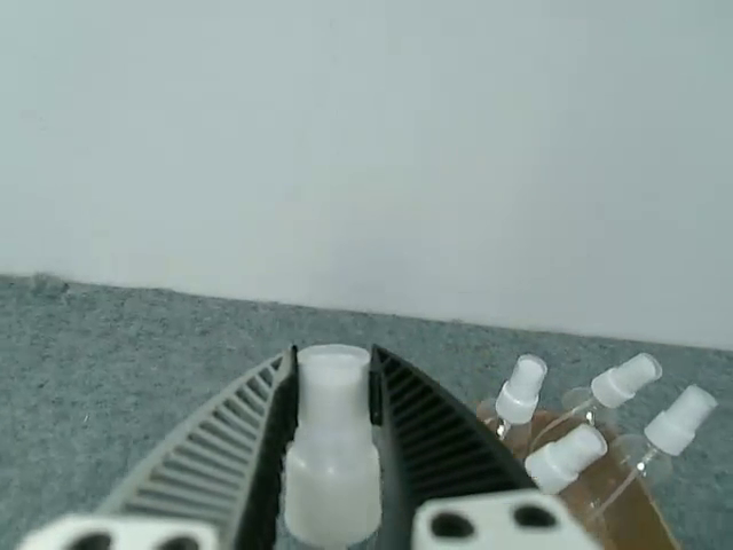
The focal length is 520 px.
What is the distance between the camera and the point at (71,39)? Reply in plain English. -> The camera is separated from the point at (71,39) by 38.5 cm.
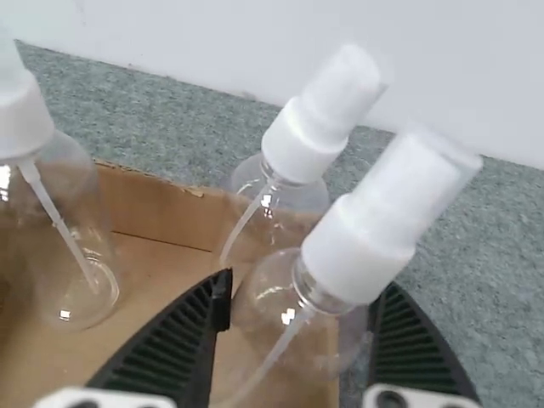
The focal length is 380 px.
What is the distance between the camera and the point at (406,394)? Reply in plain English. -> The camera is separated from the point at (406,394) by 7.5 cm.
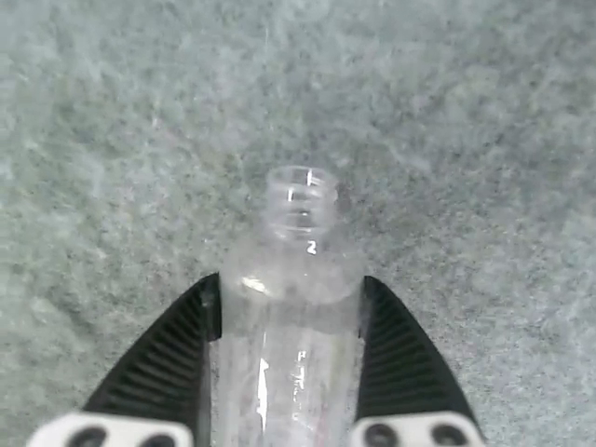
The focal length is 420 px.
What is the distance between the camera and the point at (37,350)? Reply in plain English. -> The camera is separated from the point at (37,350) by 16.4 cm.
